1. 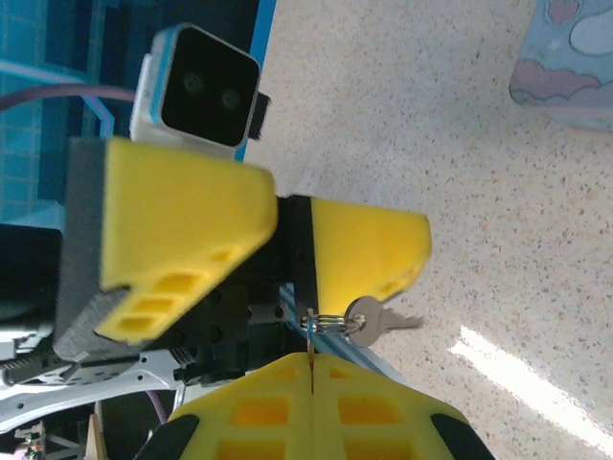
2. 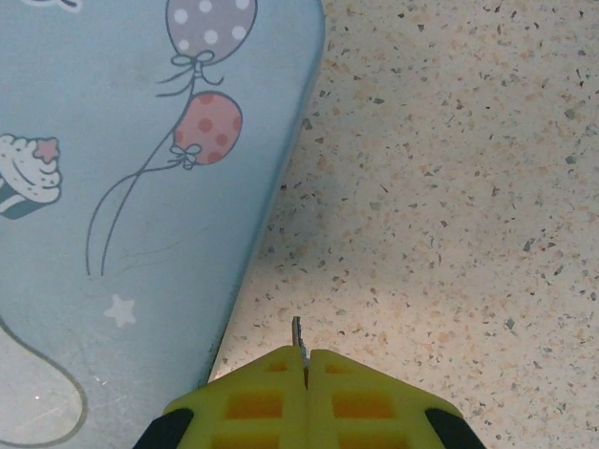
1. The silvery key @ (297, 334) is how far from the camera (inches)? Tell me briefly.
Close to 5.6 in.
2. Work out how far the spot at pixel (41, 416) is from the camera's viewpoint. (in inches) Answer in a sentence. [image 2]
The camera is 2.6 in from the spot at pixel (41, 416).
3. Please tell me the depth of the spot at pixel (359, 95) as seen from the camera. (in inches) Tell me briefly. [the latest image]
5.5 in, roughly.
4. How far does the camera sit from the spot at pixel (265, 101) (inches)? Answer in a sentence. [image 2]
That's 2.5 in.
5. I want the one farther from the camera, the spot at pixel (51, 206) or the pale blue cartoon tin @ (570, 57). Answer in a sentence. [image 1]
The farther one is the spot at pixel (51, 206).
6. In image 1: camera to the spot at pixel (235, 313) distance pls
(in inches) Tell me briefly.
6.1 in or so.
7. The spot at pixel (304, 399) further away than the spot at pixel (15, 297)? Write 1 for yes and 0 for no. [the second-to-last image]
0
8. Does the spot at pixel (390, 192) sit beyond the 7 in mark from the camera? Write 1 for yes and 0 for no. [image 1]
1
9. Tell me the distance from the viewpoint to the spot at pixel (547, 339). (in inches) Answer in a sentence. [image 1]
I'd say 10.3 in.
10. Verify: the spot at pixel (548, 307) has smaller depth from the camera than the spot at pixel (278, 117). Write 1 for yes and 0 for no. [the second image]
0
